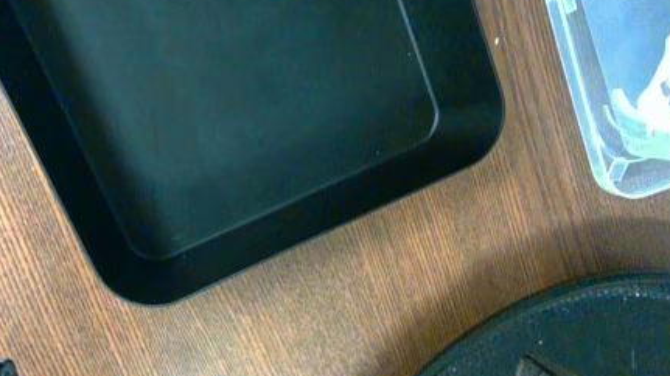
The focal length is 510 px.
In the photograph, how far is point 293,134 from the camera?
0.810ft

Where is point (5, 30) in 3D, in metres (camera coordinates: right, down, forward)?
(-0.134, -0.065, 0.192)

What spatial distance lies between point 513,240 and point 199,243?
6.78 inches

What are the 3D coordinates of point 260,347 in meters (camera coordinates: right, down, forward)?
(-0.039, 0.082, 0.254)

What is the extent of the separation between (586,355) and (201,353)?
22.4 centimetres

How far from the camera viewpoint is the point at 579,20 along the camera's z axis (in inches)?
11.27

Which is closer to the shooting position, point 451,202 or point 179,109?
point 179,109

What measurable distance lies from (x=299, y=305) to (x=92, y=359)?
10.5cm

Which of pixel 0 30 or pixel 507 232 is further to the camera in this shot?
pixel 507 232

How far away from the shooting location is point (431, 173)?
247 millimetres

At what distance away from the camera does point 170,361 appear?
0.791 feet

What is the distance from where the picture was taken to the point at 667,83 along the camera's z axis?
27.7cm

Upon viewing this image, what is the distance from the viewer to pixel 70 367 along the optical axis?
0.226 meters

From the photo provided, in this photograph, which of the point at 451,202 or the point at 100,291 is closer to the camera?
the point at 100,291

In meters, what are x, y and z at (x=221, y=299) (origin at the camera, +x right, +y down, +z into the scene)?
(-0.057, 0.056, 0.246)

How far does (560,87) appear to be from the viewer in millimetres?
290

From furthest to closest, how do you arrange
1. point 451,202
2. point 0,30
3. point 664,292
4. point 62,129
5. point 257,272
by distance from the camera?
1. point 664,292
2. point 451,202
3. point 257,272
4. point 62,129
5. point 0,30

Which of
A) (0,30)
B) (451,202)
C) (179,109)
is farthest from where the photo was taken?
(451,202)

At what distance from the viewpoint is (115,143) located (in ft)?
0.729

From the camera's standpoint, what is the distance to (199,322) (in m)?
0.244

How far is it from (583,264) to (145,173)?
250 millimetres

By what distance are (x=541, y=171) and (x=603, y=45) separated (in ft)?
0.239

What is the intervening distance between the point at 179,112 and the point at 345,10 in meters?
0.094
